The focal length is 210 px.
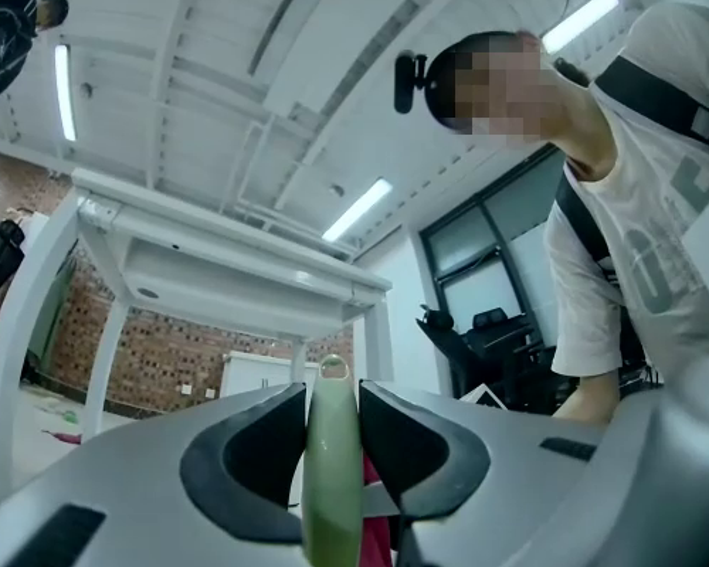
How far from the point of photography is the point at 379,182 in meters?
2.217

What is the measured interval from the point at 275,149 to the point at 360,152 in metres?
1.016

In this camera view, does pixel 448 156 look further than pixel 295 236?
No

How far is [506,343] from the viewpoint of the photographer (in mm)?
862

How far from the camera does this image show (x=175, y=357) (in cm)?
168.6

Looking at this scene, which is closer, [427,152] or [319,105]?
[319,105]

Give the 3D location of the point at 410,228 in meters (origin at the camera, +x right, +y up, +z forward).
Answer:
(0.837, 0.803, 3.109)

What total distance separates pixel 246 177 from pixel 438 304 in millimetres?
2829

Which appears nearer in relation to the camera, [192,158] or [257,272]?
[257,272]

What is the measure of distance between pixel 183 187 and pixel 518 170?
4.508 metres

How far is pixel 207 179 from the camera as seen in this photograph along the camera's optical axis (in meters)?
2.336

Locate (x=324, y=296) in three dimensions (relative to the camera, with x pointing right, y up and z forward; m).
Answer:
(-0.076, -0.034, 0.537)

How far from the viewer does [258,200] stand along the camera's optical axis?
277.7 centimetres

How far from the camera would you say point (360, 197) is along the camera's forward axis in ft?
7.858

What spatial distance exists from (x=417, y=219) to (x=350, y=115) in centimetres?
166.3

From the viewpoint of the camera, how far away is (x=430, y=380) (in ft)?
7.159

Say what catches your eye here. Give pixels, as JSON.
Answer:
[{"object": "handle", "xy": [329, 493]}]

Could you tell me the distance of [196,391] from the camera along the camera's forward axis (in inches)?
66.88
